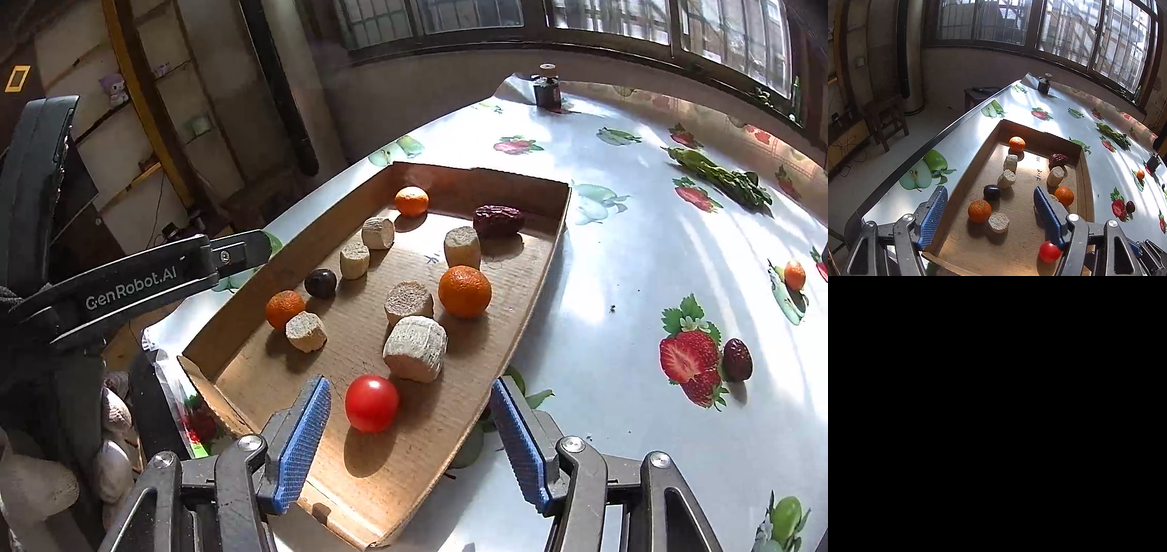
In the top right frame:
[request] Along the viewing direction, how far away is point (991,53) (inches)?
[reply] 50.4 in
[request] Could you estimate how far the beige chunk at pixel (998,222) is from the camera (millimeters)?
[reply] 167 mm
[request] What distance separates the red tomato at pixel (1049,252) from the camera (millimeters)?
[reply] 131 mm
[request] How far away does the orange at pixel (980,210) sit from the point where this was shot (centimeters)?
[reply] 16.7 cm
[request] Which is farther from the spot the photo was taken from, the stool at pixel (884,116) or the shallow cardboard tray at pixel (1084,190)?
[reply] the stool
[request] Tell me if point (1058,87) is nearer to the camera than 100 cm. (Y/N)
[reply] Y
